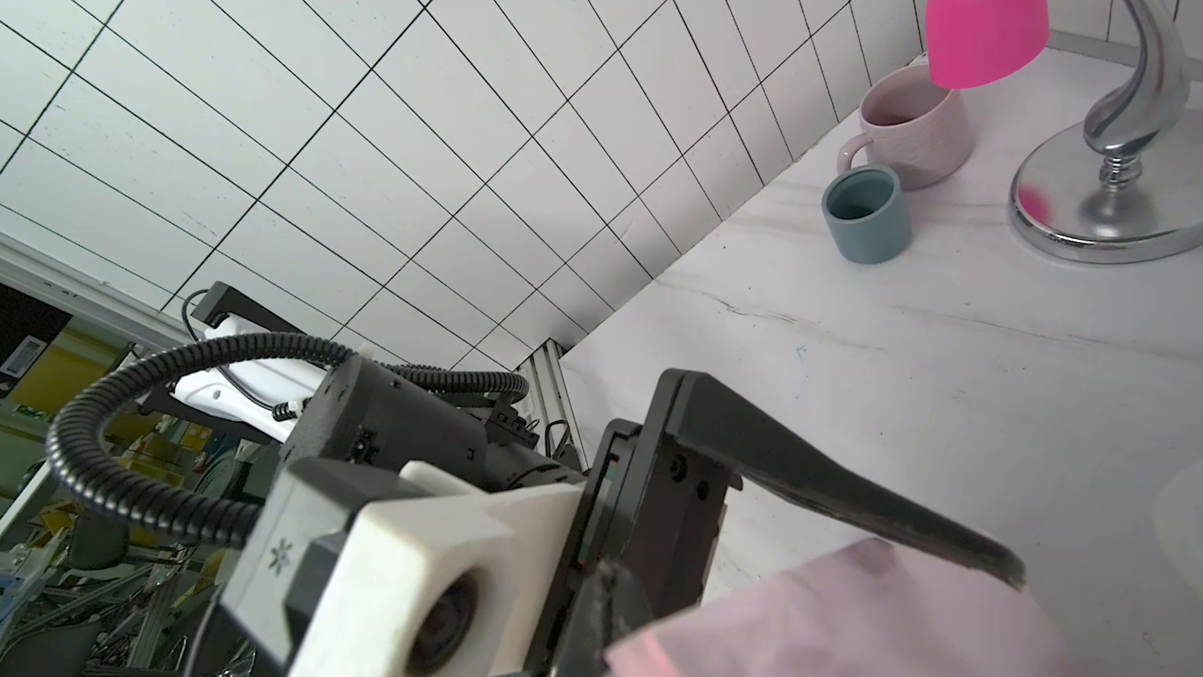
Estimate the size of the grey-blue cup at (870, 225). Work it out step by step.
Actual span ≈ 9.7 cm
Edge pixels: (852, 170), (882, 261)
Span in the image = √((882 − 852)² + (261 − 170)²) = 96 px
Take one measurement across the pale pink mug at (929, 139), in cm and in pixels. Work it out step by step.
Actual span ≈ 12.3 cm
Edge pixels: (860, 109), (968, 156)
Span in the image = √((968 − 860)² + (156 − 109)²) = 118 px
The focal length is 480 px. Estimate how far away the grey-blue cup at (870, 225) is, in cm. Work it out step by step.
Distance from the camera = focal length × actual span ÷ span in the image = 480 × 9.7 ÷ 96 = 48.5 cm
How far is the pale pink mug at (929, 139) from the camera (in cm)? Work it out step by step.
Distance from the camera = focal length × actual span ÷ span in the image = 480 × 12.3 ÷ 118 = 50.0 cm
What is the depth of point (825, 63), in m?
0.67
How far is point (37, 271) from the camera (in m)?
0.49
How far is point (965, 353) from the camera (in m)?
0.44
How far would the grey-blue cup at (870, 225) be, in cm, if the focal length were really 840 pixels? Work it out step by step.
Distance from the camera = focal length × actual span ÷ span in the image = 840 × 9.7 ÷ 96 = 84.9 cm
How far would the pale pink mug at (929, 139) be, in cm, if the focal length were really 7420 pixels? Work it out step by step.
Distance from the camera = focal length × actual span ÷ span in the image = 7420 × 12.3 ÷ 118 = 773.4 cm
